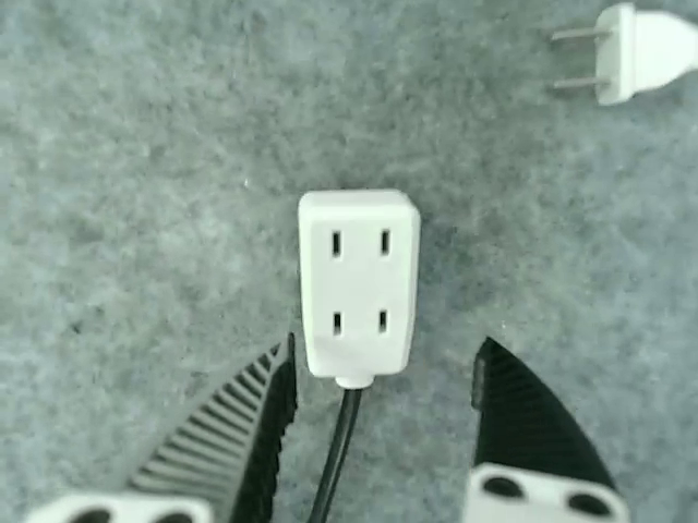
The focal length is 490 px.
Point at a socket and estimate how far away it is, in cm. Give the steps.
Location: (359, 286)
Edge pixels: (358, 191), (363, 387)
Size in the image = sqrt((363 - 358)^2 + (387 - 191)^2) = 196 px
Physical size: about 5.4 cm
Distance = focal length * physical size / size in the image = 490 * 5.4 / 196 = 13.5 cm
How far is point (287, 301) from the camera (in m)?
0.147
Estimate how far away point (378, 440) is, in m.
0.162
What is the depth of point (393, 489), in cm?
16.7
